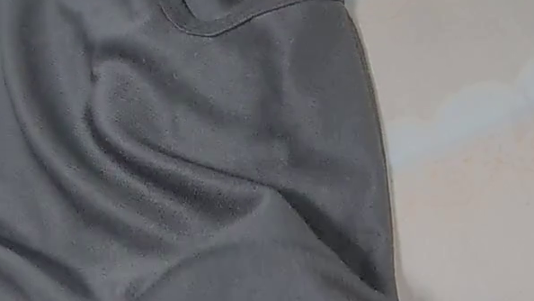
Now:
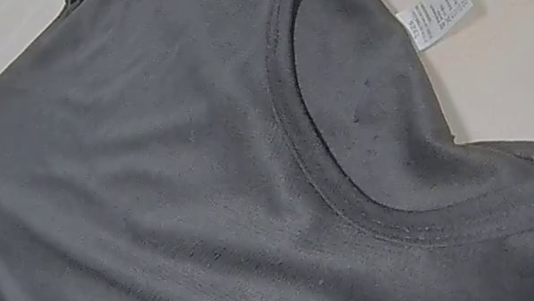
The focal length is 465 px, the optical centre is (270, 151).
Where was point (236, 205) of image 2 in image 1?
[110, 18]
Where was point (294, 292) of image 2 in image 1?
[126, 68]
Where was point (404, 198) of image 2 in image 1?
[210, 15]
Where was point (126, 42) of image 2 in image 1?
out of view
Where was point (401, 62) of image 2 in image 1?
out of view
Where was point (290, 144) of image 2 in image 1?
out of view
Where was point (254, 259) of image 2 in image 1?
[109, 50]
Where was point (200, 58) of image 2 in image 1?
out of view
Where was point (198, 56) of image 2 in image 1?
out of view
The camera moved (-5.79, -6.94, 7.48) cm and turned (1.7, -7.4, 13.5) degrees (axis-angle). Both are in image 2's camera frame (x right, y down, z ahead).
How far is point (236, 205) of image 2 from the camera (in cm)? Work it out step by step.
Match in image 1: (110, 18)
Lens distortion: too large to triangulate
Depth by eye ≈ 18.8 cm
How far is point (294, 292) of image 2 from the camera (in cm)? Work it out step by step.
Match in image 1: (126, 68)
Lens distortion: too large to triangulate
Depth by eye ≈ 16.0 cm
